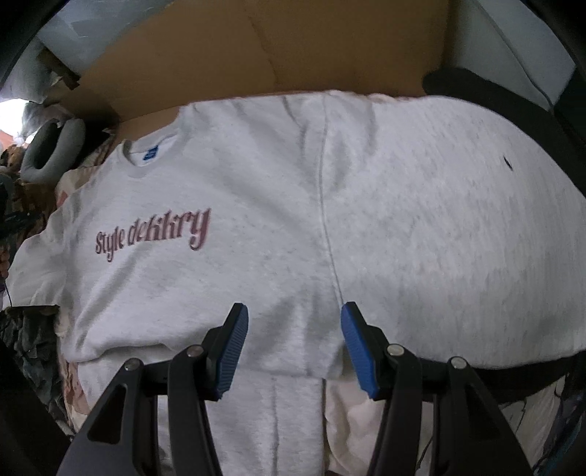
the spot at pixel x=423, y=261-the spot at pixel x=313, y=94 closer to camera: the spot at pixel x=423, y=261
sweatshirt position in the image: x=256, y=204
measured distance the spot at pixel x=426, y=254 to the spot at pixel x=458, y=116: 5.0in
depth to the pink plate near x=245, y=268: not in this picture
